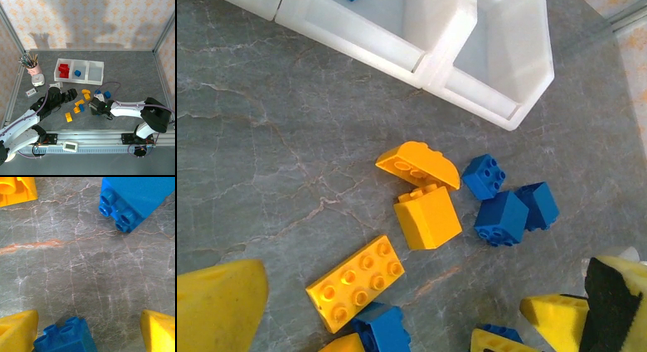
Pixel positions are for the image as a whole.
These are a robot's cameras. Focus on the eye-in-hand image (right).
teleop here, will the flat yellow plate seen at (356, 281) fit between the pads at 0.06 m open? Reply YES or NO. YES
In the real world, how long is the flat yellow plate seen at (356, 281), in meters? 0.064 m end to end.
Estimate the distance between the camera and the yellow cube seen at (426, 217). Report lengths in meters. 0.237 m from the camera.
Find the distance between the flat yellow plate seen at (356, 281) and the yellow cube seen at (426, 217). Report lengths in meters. Straight line: 0.064 m.
